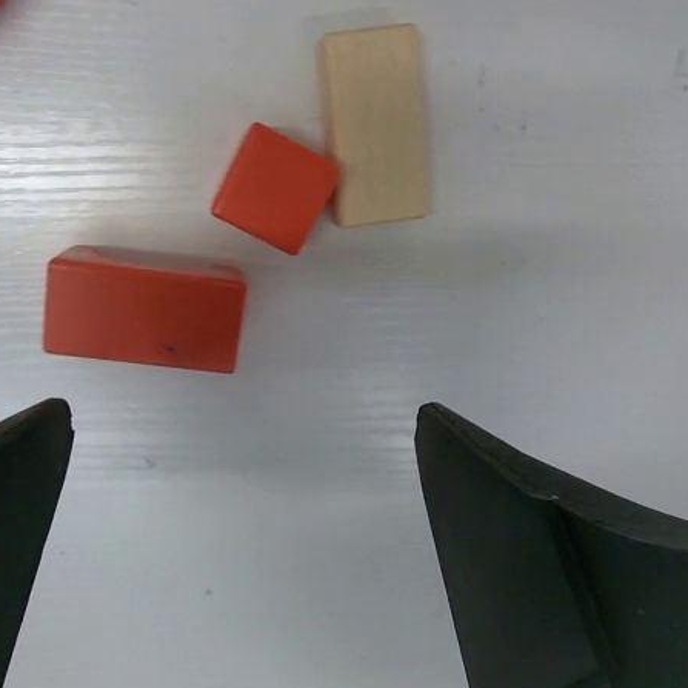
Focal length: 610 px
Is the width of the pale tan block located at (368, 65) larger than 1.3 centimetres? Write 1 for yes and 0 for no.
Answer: 1
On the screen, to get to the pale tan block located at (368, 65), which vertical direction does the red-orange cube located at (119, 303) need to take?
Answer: up
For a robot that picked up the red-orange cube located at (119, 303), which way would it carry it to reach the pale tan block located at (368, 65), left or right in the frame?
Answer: right
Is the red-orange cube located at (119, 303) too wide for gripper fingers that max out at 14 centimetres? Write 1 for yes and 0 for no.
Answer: 0
